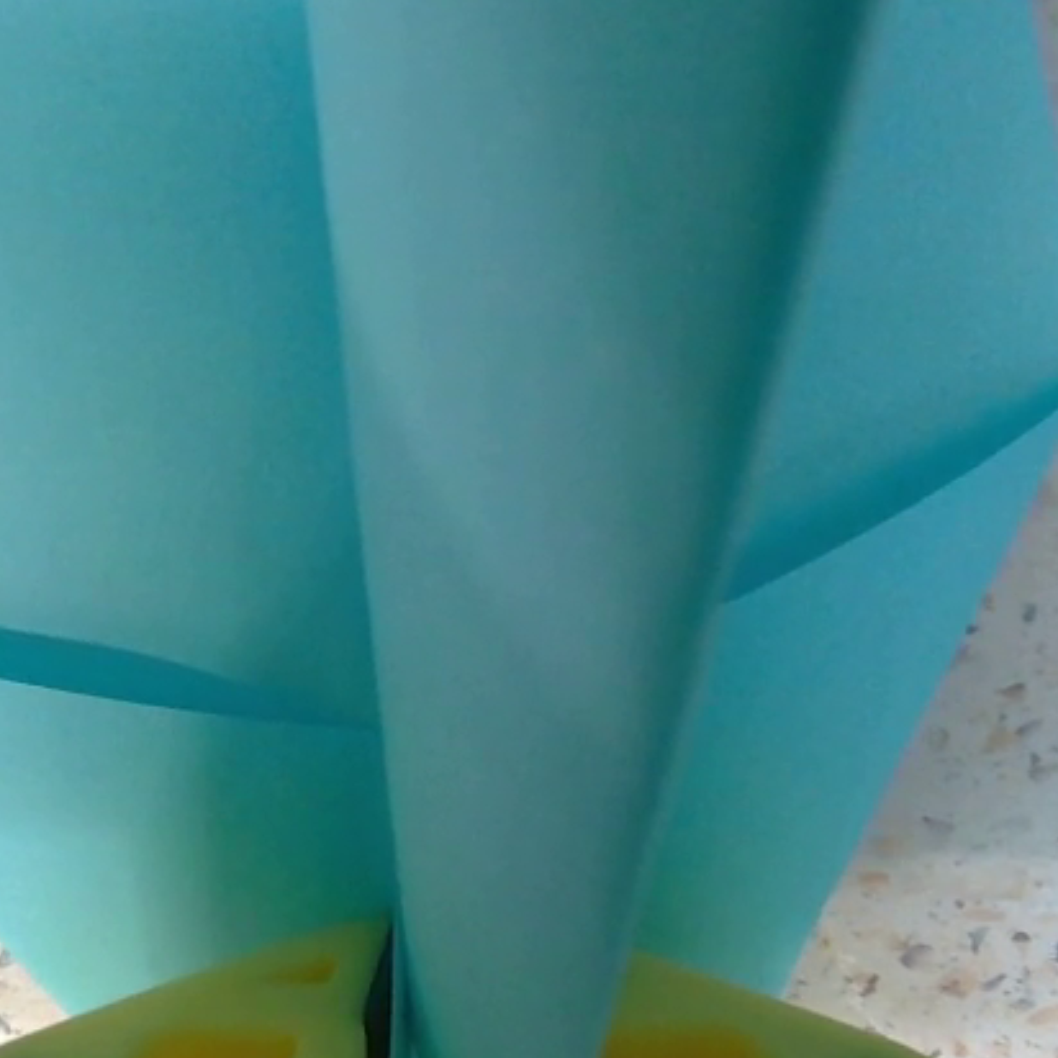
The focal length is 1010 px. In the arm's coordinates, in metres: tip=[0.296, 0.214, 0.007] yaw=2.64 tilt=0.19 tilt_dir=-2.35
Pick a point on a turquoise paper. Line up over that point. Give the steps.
Turquoise paper: pixel (104, 448)
Spot straight below the gripper: (439, 966)
Error right in the image ≈ -0.025 m
Error up in the image ≈ 0.049 m
Image right, in the arm's axes = (cos(yaw), sin(yaw)) = (cos(2.64), sin(2.64)) = (-0.877, 0.481)
Image up, in the arm's axes = (-sin(yaw), cos(yaw)) = (-0.481, -0.877)
Move = error right × image right + error up × image up = -0.025 × (-0.877, 0.481) + 0.049 × (-0.481, -0.877) = (-0.002, -0.055) m
Target = tip + move = (0.296, 0.214) + (-0.002, -0.055) = (0.294, 0.159) m
Distance to move = √((-0.002)² + (-0.055)²) = 0.055 m
Lined up already (within 0.02 m)? 0.055 ≥ 0.02, so no
